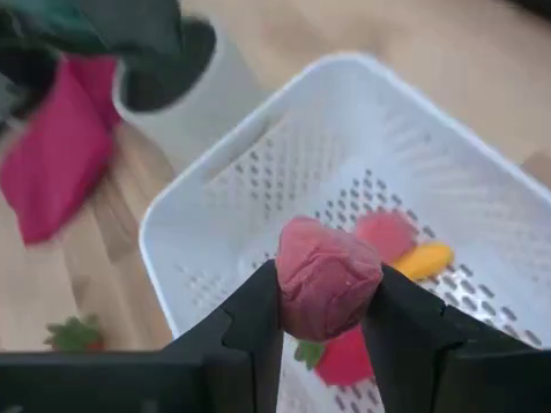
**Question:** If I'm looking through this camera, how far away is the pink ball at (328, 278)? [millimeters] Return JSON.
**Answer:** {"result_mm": 85}

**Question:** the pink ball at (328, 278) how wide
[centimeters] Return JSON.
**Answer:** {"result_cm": 2.4}

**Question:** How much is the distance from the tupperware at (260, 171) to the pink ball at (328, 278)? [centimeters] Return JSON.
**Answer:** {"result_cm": 14.4}

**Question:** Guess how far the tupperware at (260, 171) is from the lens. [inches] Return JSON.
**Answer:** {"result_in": 8.7}

